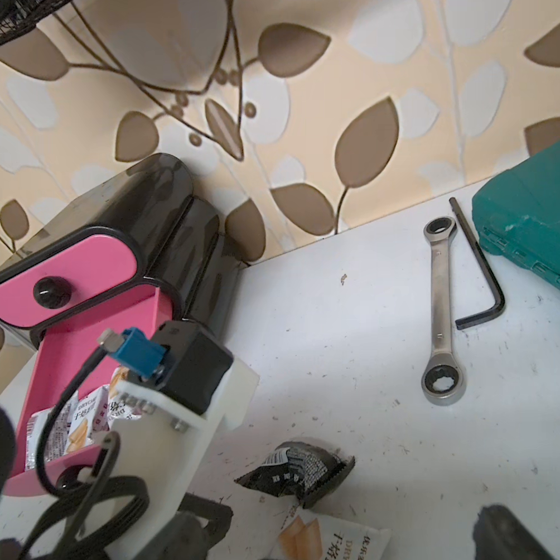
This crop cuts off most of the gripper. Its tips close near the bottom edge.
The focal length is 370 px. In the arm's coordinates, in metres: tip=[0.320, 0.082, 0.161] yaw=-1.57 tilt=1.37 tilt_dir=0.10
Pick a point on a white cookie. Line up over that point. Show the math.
White cookie: pixel (339, 549)
Spot straight below the gripper: below the picture
Gap right in the picture ≈ -0.068 m
Gap up in the picture ≈ 0.062 m
Picture right, in the arm's axes = (cos(yaw), sin(yaw)) = (cos(-1.57), sin(-1.57)) = (0.001, -1.000)
Picture up, in the arm's axes = (-sin(yaw), cos(yaw)) = (1.000, 0.001)
Move = gap right · picture right + gap up · picture up = -0.068 · (0.001, -1.000) + 0.062 · (1.000, 0.001) = (0.062, 0.068) m
Target = tip + move = (0.320, 0.082) + (0.062, 0.068) = (0.382, 0.150) m
Length of the move = √(0.062² + 0.068²) = 0.092 m
Lined up to begin with (within 0.02 m)? 0.092 ≥ 0.02, so no
